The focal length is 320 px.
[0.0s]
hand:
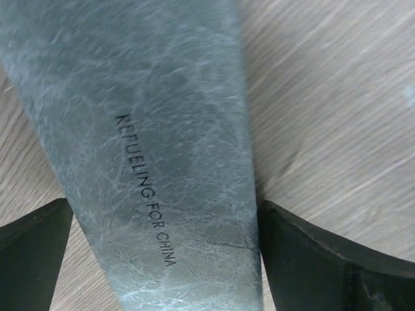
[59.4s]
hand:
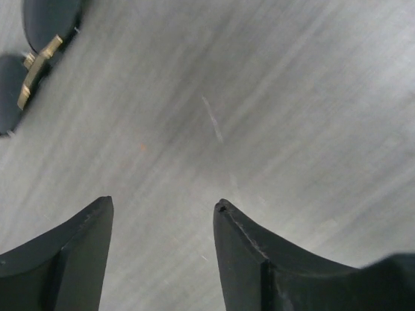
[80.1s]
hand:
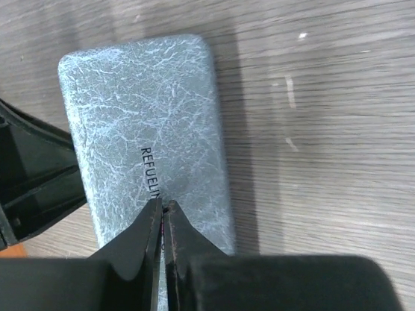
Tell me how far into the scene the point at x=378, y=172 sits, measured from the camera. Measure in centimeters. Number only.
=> 15.6
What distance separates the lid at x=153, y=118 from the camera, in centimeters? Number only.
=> 14.3
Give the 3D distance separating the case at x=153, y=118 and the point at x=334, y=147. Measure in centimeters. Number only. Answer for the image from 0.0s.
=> 8.1
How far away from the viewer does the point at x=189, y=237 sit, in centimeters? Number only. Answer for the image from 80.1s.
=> 9.6
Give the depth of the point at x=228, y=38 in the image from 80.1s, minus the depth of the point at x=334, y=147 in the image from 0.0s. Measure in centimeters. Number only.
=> 2.8
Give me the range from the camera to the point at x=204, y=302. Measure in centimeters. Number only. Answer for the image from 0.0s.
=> 13.9
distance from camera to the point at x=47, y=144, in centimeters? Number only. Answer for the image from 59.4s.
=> 23.7
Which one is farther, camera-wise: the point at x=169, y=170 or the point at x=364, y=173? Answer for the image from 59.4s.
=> point at x=169, y=170
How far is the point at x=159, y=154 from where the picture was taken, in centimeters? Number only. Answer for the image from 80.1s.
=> 14.5
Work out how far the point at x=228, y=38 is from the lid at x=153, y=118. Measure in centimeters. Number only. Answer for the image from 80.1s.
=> 6.0
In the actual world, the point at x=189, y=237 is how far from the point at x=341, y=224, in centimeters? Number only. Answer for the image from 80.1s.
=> 10.4
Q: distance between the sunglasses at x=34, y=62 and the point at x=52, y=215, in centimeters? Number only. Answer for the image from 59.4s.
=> 13.0
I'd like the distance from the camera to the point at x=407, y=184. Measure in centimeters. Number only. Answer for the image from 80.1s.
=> 15.3
